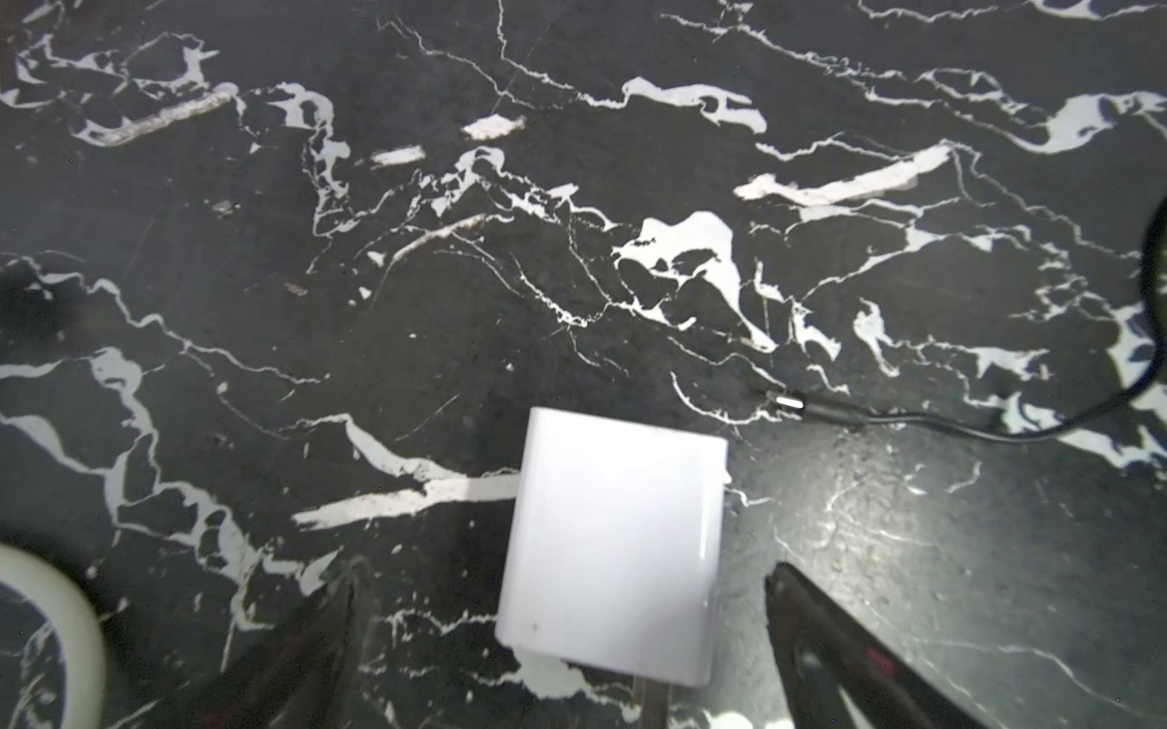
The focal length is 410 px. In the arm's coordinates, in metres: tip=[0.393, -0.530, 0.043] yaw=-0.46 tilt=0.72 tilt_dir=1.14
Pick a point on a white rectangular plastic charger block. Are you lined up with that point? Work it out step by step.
White rectangular plastic charger block: pixel (609, 578)
Spot straight below the gripper: (571, 586)
Offset right in the image ≈ 0.009 m
Offset up in the image ≈ 0.003 m
Image right, in the arm's axes = (cos(yaw), sin(yaw)) = (cos(-0.46), sin(-0.46)) = (0.896, -0.444)
Image up, in the arm's axes = (-sin(yaw), cos(yaw)) = (0.444, 0.896)
Move = offset right × image right + offset up × image up = 0.009 × (0.896, -0.444) + 0.003 × (0.444, 0.896) = (0.009, -0.001) m
Goal = tip + move = (0.393, -0.530) + (0.009, -0.001) = (0.402, -0.531) m
Distance to move = √(0.009² + (-0.001)²) = 0.009 m
Lined up (within 0.02 m)? 0.009 < 0.02, so yes
